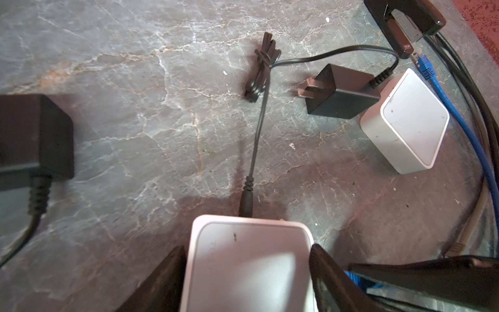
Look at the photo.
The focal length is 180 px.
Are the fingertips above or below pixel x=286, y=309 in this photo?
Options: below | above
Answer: above
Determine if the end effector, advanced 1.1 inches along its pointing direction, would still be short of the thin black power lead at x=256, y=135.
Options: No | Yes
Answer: Yes
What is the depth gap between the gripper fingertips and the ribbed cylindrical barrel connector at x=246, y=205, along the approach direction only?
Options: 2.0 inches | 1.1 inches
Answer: 1.1 inches
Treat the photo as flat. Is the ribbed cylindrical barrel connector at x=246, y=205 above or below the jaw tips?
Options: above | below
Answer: above
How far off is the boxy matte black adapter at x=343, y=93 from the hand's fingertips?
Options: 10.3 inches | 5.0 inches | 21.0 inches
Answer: 5.0 inches
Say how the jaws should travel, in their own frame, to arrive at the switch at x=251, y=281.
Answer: 0.1 inches right, 0.1 inches down, 0.4 inches back
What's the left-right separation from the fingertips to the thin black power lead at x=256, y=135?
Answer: 0.3 inches right
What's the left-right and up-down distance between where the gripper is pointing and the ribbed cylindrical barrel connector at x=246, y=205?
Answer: 0.0 inches right, 0.3 inches up
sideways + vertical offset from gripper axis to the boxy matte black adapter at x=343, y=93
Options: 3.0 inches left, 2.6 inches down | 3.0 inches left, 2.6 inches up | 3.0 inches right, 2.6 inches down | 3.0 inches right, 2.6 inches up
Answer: 3.0 inches right, 2.6 inches up
